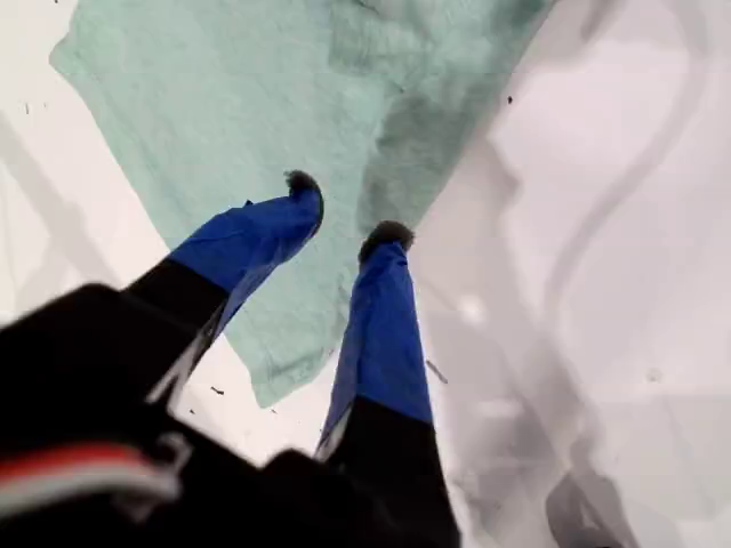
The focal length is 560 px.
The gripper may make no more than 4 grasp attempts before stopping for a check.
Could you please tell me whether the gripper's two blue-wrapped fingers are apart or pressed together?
Apart, open
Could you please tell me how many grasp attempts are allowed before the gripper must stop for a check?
The gripper is allowed up to 4 grasp attempts.
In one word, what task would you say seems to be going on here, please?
Folding
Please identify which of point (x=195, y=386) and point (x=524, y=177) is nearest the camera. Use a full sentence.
Of point (x=195, y=386) and point (x=524, y=177), the camera is closer to point (x=524, y=177).
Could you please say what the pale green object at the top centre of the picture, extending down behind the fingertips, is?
A piece of cloth
